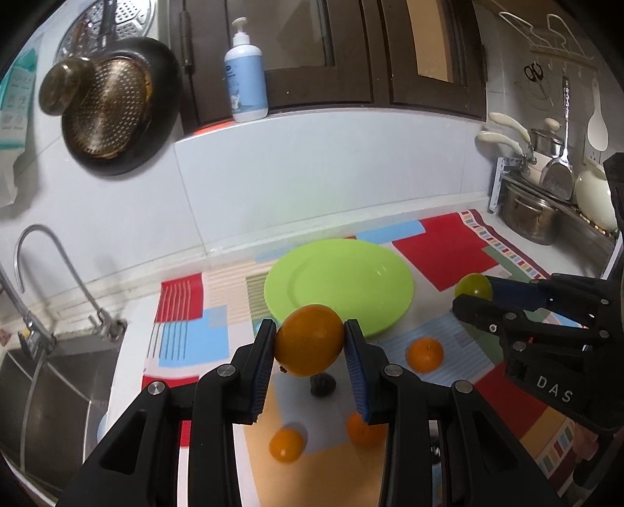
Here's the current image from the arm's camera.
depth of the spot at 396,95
About 38.5 centimetres.
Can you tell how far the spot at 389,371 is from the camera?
Roughly 7.0 centimetres.
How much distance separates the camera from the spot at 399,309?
About 29.0 centimetres.
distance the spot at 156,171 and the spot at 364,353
They're about 38.2 centimetres apart.
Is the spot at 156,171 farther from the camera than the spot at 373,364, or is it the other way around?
Probably the spot at 156,171.
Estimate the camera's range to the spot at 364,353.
Depth: 8.5 centimetres.
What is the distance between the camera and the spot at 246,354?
Roughly 8.7 centimetres from the viewpoint.
